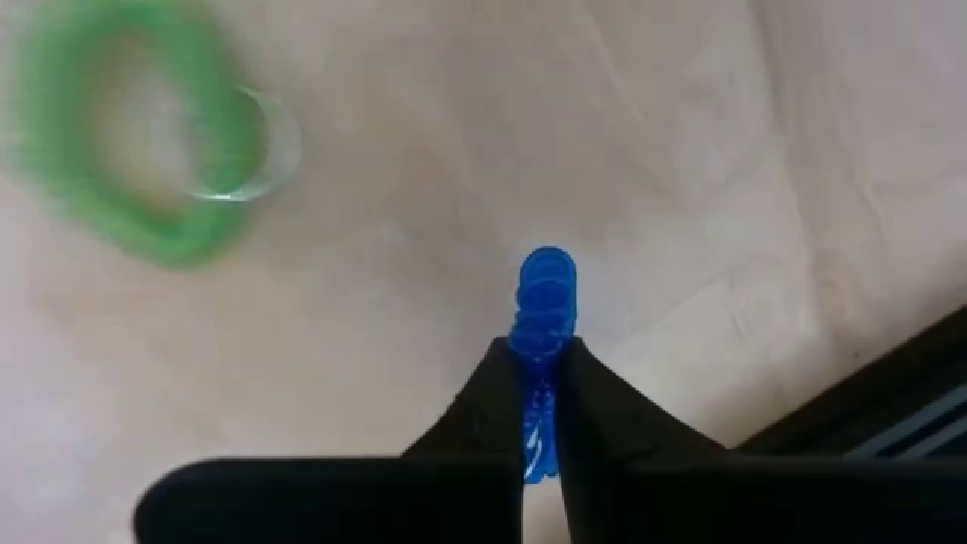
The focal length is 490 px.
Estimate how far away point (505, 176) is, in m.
0.119
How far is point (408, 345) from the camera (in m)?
0.130
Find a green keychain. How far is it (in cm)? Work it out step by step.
Position in the image: (179, 236)
Endpoints: (20, 132), (257, 132)
Size in pixels = 257 − 20 = 237 px
Real size ≈ 4.9 cm
Distance = focal length × real size / size in pixels = 490 × 4.9 / 237 = 10.1 cm
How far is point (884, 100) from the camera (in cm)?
12.7
